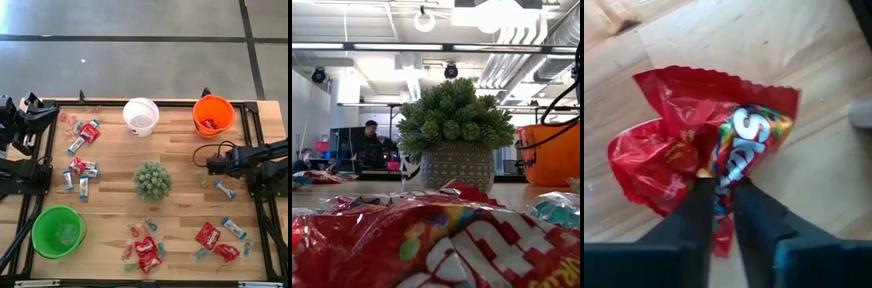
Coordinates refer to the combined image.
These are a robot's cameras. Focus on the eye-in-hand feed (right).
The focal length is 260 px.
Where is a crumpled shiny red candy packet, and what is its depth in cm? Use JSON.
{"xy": [703, 152], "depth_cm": 9.6}
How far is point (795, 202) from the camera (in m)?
0.113
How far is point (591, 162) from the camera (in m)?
0.108
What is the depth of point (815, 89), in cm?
11.1
